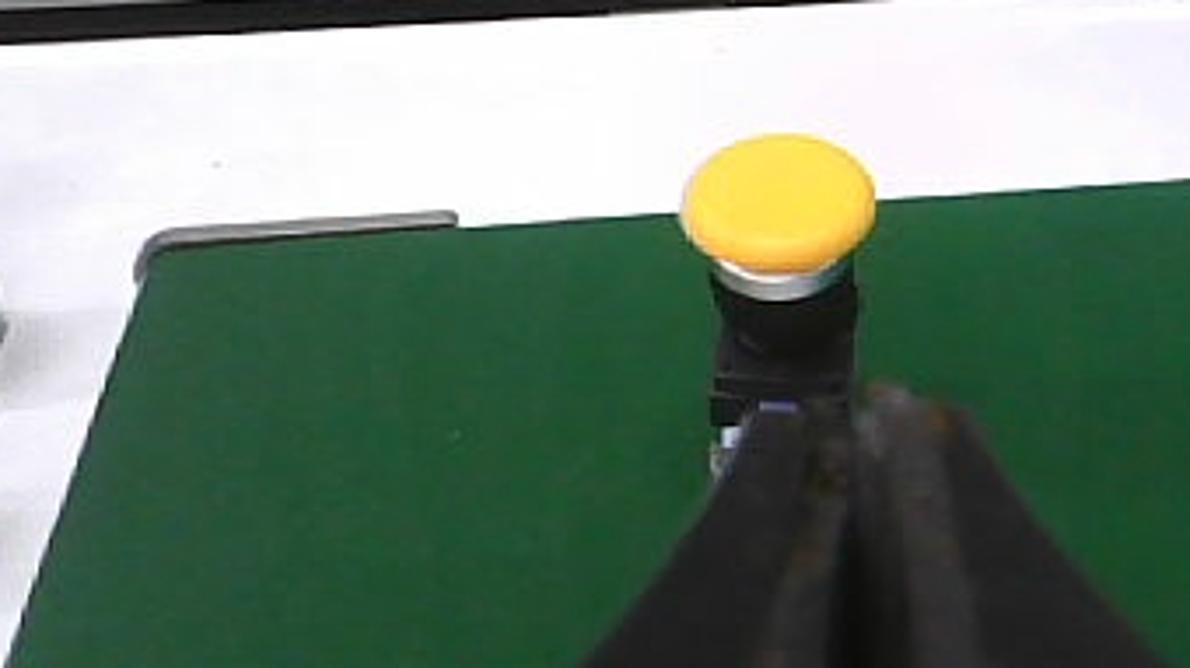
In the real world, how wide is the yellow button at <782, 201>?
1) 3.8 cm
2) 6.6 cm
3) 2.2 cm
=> 1) 3.8 cm
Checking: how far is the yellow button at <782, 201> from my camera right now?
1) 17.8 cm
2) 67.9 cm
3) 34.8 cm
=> 3) 34.8 cm
